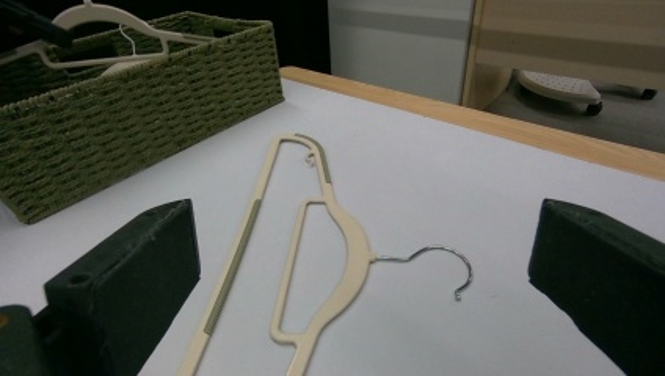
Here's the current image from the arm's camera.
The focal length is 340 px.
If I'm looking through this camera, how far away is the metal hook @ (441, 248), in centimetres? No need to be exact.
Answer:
It's 29 cm away.
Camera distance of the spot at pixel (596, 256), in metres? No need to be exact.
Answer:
0.07 m.
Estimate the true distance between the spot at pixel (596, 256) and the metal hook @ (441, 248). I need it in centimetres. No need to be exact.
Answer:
Straight line: 23 cm.
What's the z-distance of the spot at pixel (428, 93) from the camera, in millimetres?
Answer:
Estimated at 1611 mm.
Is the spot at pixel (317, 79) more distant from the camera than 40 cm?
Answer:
Yep.
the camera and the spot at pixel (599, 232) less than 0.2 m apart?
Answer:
Yep.
